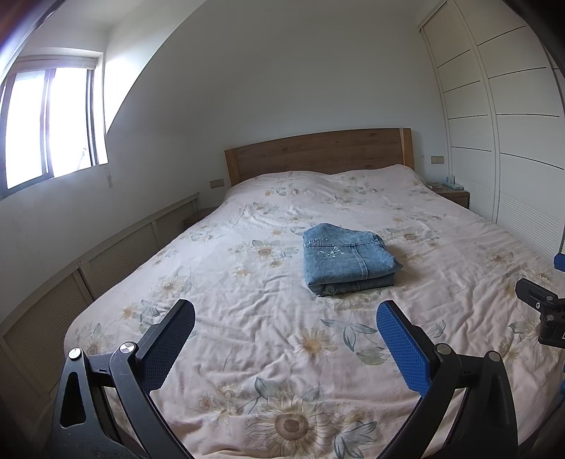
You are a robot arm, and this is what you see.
curved wooden headboard in frame: yes
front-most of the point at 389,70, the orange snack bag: orange snack bag not found
pixel of the faded blue denim garment: 350,261
measured depth of the point at 247,107: 1.76 metres
distance from camera to the point at 206,264: 0.73 metres
